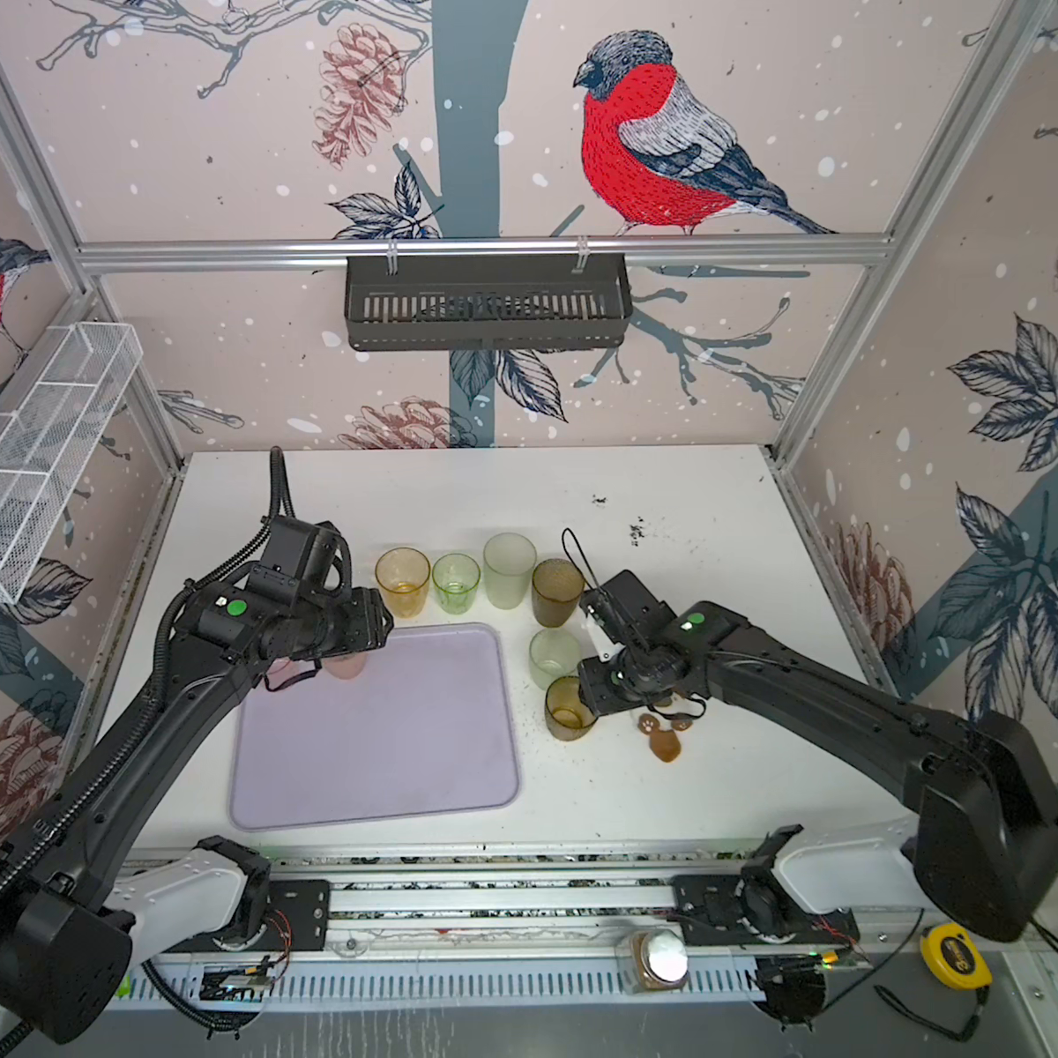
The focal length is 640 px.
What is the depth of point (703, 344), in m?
1.10
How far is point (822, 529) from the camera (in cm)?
115.8
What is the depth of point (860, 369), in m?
1.07
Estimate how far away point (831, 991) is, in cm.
70.2
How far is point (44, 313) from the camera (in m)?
0.92
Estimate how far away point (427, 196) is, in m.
0.92
